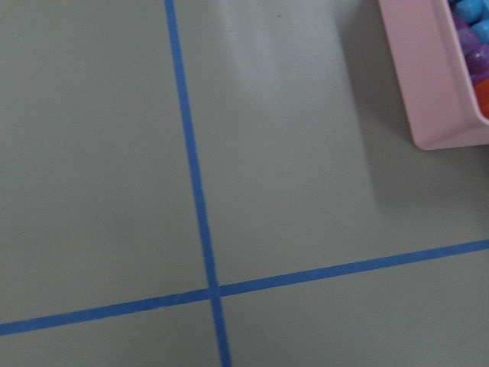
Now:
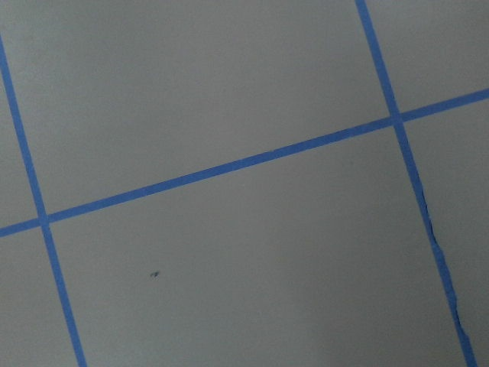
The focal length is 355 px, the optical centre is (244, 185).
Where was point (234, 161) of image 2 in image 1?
[11, 323]
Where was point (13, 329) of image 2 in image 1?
out of view
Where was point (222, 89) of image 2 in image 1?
[17, 233]
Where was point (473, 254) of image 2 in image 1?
out of view
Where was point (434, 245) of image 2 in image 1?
out of view
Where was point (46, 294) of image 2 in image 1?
out of view
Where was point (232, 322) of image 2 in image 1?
out of view
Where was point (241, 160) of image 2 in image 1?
[20, 322]
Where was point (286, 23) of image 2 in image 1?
[106, 169]
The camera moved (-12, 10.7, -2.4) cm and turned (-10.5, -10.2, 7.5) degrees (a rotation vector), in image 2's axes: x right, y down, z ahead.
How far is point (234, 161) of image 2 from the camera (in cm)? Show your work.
In image 1: (11, 323)
Lens distortion: small
Without the rotation = (11, 323) rotated by (10.5, 10.2, -7.5) degrees = (115, 265)
Parallax in x = 115 - 234 = -119 px
Pixels from centre = 115 - 244 = -129 px
Depth = (focal length × move right - pixels from centre × move ahead) / parallax = (355 × (-12) - (-129) × (-2.4)) / (-119) = (-4260 - 309.6) / (-119) = -4569.6 / (-119) = 38.4 cm
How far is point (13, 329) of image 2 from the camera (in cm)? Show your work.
In image 1: out of view, so can't triangulate
Estimated depth ≈ 40.2 cm
